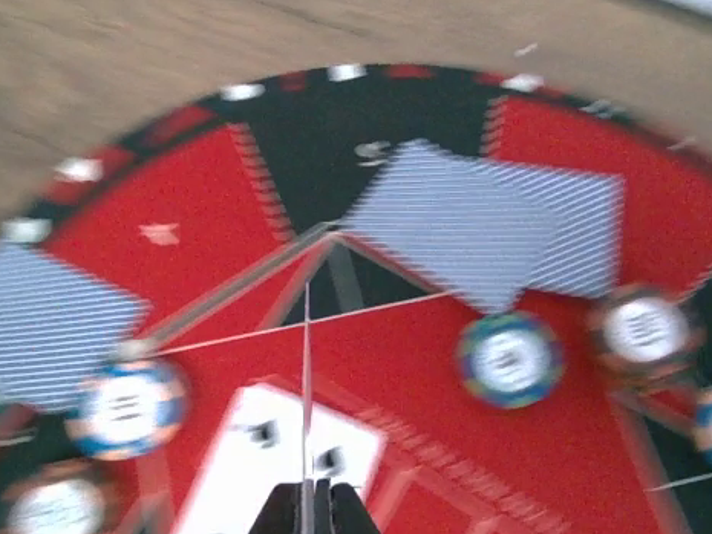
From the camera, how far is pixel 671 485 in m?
0.253

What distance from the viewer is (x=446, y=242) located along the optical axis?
0.949ft

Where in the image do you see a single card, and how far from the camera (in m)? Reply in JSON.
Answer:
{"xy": [262, 476], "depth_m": 0.244}

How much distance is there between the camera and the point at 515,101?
0.330 meters

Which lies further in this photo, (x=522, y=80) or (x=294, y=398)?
(x=522, y=80)

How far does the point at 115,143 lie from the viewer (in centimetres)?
30.9

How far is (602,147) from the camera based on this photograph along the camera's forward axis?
321 mm

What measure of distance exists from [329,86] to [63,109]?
0.482 feet

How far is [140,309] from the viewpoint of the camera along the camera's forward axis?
0.273m

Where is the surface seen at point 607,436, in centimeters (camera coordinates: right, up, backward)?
(10.7, -7.3, -26.0)

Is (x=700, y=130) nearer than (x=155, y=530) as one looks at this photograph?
No

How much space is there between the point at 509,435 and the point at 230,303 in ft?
0.450

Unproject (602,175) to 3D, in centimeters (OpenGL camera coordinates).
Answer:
(12.2, 4.5, -31.3)

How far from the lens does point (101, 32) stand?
0.342 meters

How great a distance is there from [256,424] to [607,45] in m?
0.281

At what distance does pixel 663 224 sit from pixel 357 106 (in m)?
0.163

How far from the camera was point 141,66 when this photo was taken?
1.092 feet
